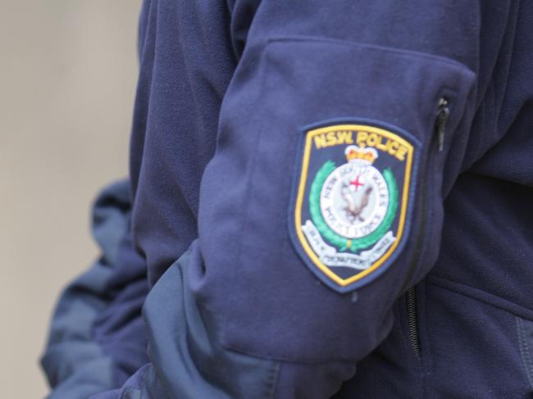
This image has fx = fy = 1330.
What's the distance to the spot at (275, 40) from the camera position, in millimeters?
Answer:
721
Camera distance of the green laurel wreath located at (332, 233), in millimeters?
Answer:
717
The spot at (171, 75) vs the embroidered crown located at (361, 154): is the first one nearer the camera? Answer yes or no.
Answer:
No.
